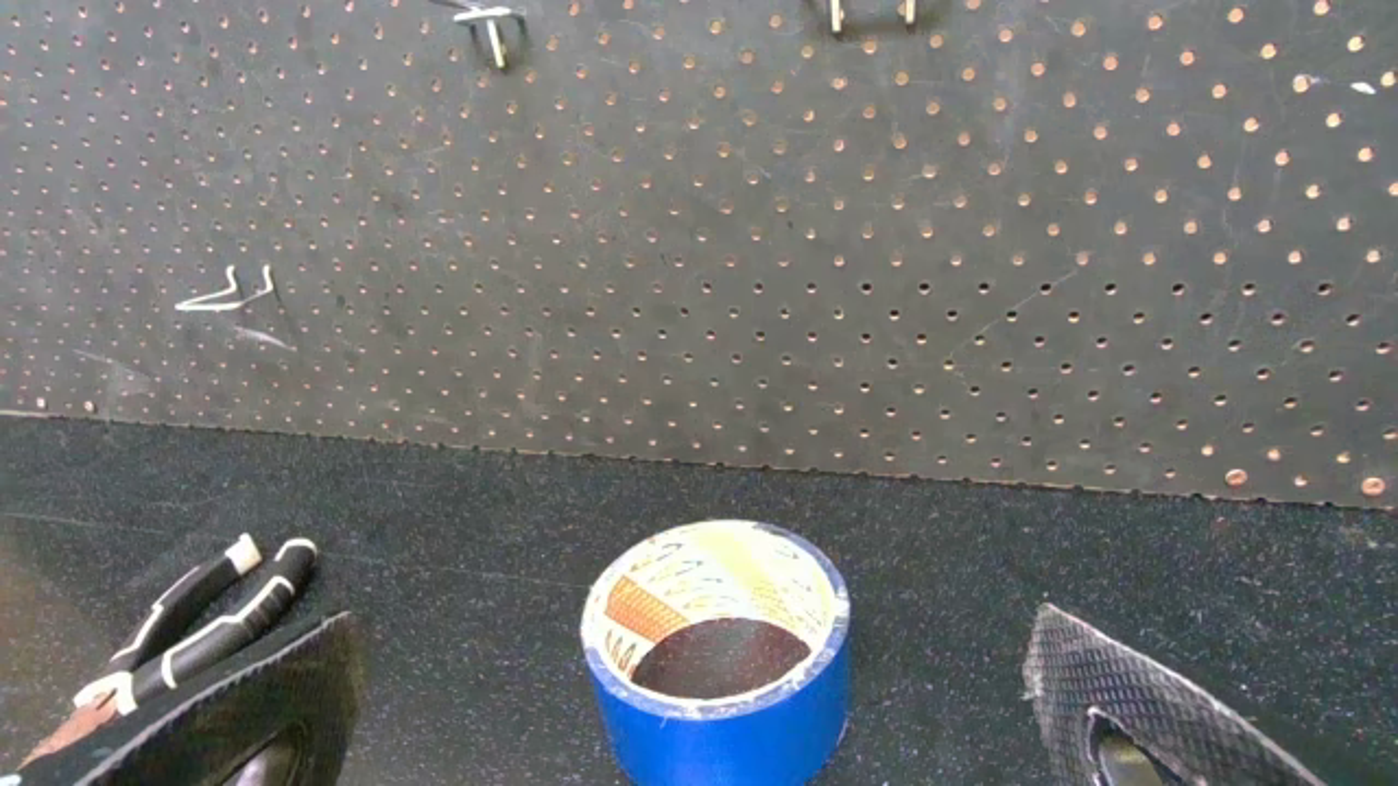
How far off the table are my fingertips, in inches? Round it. Around 7 inches
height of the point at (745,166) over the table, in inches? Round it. Around 7 inches
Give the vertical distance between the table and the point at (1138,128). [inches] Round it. Around 7 inches
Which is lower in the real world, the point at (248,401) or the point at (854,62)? The point at (248,401)
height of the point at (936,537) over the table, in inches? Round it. Around 0 inches
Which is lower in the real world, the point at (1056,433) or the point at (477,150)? The point at (1056,433)
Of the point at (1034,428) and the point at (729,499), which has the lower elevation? The point at (729,499)
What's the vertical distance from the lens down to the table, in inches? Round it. Around 10 inches
